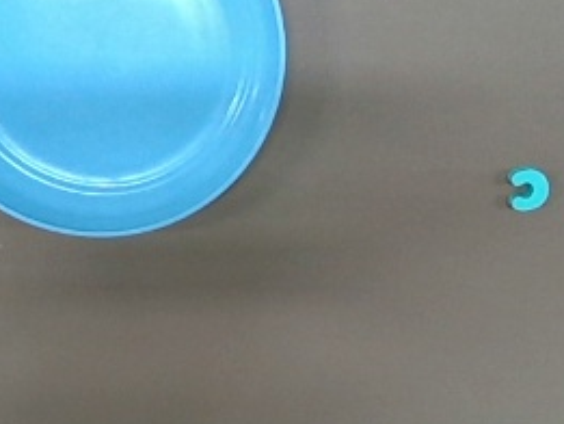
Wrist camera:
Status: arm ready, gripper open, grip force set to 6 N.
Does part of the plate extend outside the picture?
Yes, it does.
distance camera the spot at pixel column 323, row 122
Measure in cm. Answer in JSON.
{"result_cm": 47.4}
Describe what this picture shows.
A shiny blue plate, partly cut off at the upper left, and a small teal C-shaped piece on the right lie on a plain grey-brown surface.
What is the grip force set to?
6 N
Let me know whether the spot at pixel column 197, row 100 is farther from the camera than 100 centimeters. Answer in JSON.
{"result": false}
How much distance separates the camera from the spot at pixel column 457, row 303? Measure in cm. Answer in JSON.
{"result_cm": 51.4}
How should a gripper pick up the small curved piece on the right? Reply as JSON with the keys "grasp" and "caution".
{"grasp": "Come down from above and close the fingers gently across its outer sides", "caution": "It is small and low, so avoid pressing hard into the surface"}
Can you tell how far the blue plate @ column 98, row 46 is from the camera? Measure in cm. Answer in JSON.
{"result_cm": 44.6}
